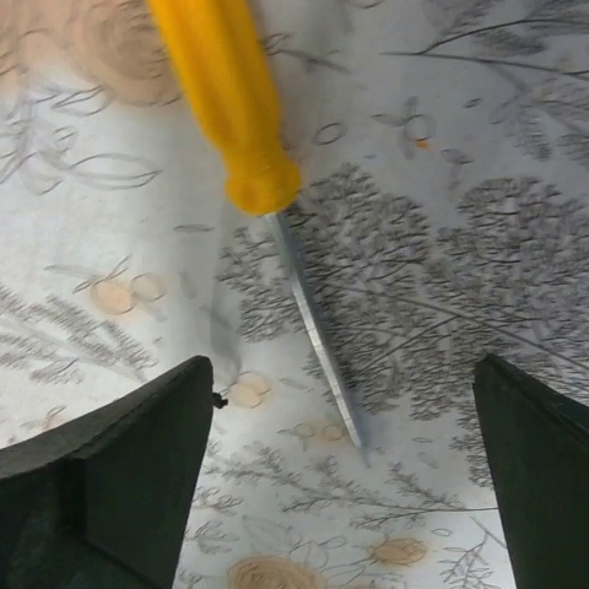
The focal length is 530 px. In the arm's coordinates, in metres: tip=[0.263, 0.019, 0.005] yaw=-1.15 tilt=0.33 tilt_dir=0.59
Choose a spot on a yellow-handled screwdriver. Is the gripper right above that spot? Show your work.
Yellow-handled screwdriver: at (209, 31)
Going straight down, the gripper lands at: (344, 355)
Error right in the image ≈ -0.024 m
Error up in the image ≈ 0.085 m
Image right, in the arm's axes = (cos(yaw), sin(yaw)) = (cos(-1.15), sin(-1.15)) = (0.408, -0.913)
Image up, in the arm's axes = (-sin(yaw), cos(yaw)) = (0.913, 0.408)
Move = error right × image right + error up × image up = -0.024 × (0.408, -0.913) + 0.085 × (0.913, 0.408) = (0.068, 0.057) m
Goal = tip + move = (0.263, 0.019) + (0.068, 0.057) = (0.331, 0.076) m
Distance to move = √(0.068² + 0.057²) = 0.089 m
Lined up (within 0.02 m)? 0.089 ≥ 0.02, so no
